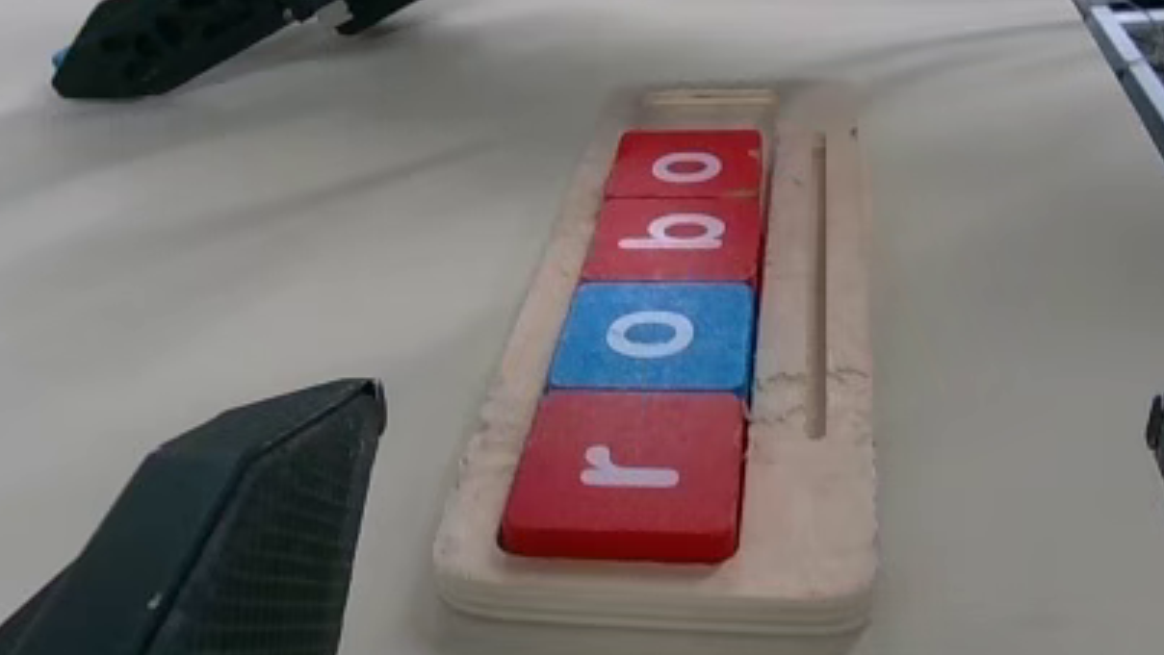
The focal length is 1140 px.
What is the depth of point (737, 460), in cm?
15.4
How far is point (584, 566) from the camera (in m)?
0.145
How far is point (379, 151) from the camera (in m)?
0.257
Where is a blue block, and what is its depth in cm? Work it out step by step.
Position in the image: (639, 336)
Opposite edges: (566, 333), (753, 339)
Apparent size = √((753 - 566)² + (339 - 333)²) = 187 px
Actual size ≈ 3.0 cm
Distance from the camera = focal length × actual size / apparent size = 1140 × 3.0 / 187 = 18.3 cm
